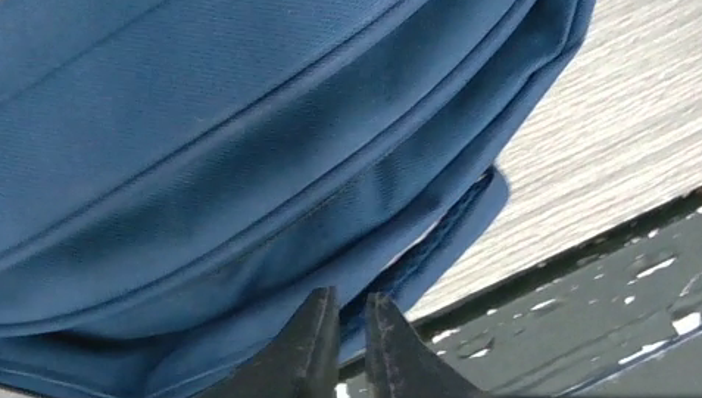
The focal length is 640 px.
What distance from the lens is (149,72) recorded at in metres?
0.188

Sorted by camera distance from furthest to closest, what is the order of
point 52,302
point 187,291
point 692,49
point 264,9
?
point 692,49
point 187,291
point 52,302
point 264,9

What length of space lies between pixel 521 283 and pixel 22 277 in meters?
0.212

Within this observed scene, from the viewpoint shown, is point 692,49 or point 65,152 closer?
point 65,152

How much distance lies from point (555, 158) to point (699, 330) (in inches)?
4.86

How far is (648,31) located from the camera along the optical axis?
284 millimetres

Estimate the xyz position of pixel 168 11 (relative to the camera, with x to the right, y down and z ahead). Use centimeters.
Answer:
(-5.2, -5.3, 18.3)

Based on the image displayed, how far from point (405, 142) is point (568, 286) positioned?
12.1 cm

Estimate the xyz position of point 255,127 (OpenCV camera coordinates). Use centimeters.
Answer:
(-3.0, -2.3, 20.4)

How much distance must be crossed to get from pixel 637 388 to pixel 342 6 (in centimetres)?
24.9

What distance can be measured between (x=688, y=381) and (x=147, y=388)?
26.6 centimetres

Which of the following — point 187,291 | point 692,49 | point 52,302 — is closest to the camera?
point 52,302

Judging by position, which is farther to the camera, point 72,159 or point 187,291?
point 187,291

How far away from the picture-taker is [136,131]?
7.63 inches

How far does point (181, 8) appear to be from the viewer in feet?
0.602

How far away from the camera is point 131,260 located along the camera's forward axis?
21.3cm

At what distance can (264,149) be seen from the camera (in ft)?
0.687

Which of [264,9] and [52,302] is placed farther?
[52,302]

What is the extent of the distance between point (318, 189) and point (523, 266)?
0.417 ft

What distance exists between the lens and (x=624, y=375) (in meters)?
0.316

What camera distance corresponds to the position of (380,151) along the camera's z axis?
221mm

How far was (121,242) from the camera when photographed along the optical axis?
0.685 feet

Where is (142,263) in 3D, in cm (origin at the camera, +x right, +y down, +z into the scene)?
(-7.0, 2.2, 21.4)
